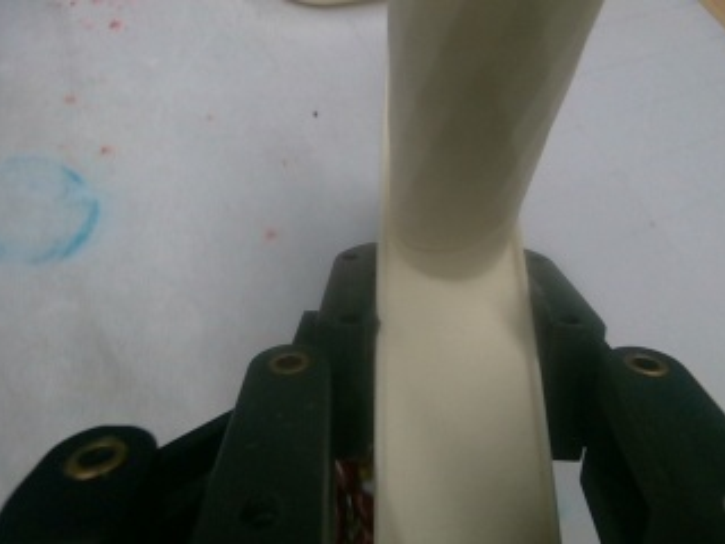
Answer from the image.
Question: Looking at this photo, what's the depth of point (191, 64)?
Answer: Approximately 22.1 centimetres.

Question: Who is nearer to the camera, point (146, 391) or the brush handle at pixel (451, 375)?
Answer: It looks like the brush handle at pixel (451, 375) is nearer.

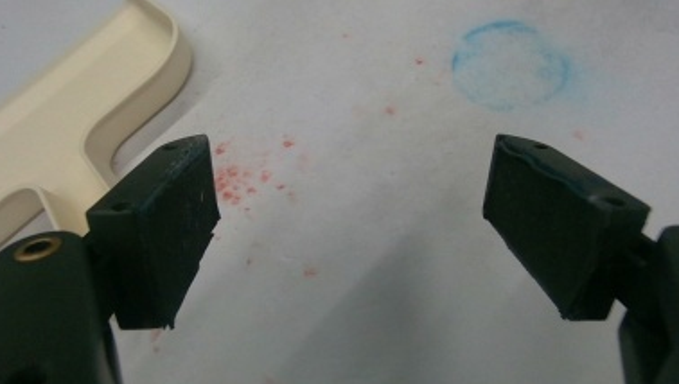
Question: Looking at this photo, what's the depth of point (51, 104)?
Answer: Approximately 21.5 centimetres.

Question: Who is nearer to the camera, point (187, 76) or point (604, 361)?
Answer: It looks like point (604, 361) is nearer.

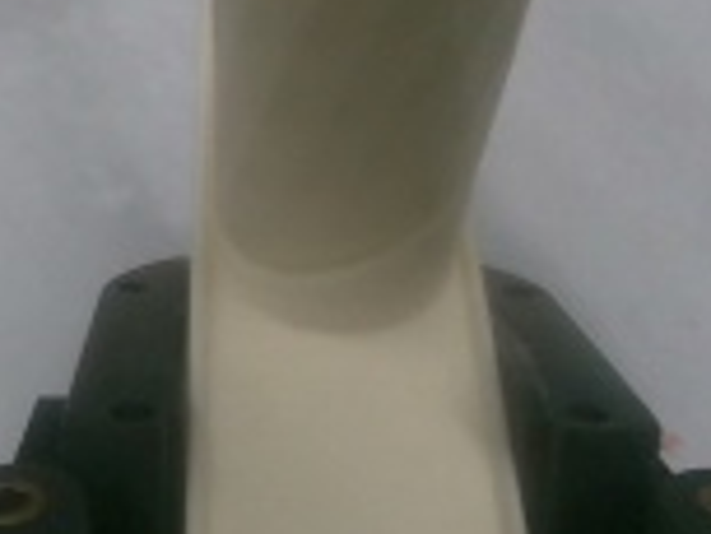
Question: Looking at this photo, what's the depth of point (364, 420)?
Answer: Approximately 8.7 centimetres.

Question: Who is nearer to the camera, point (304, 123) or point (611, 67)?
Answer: It looks like point (304, 123) is nearer.

